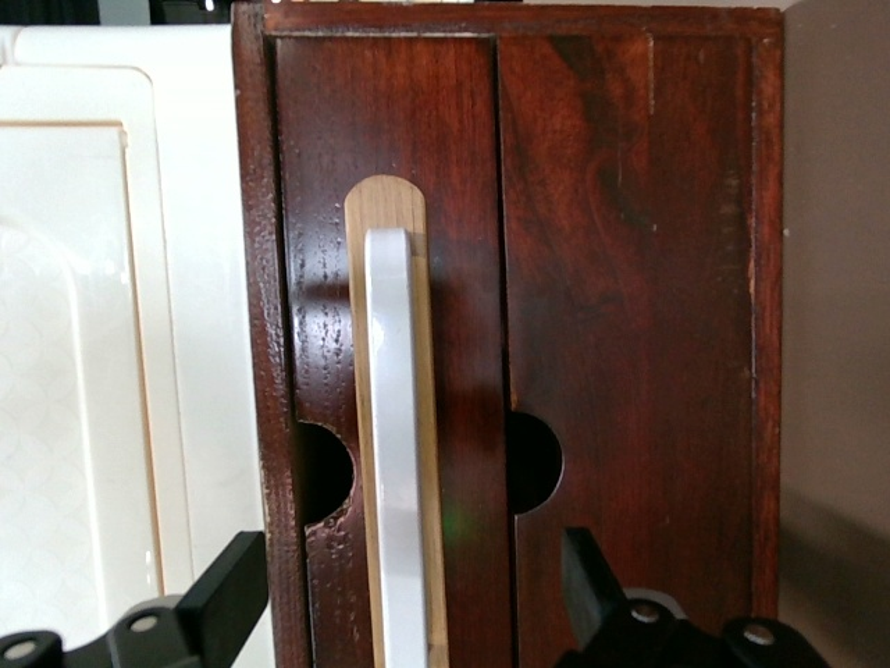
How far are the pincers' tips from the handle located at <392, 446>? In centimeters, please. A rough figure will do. Around 2 cm to the handle located at <392, 446>.
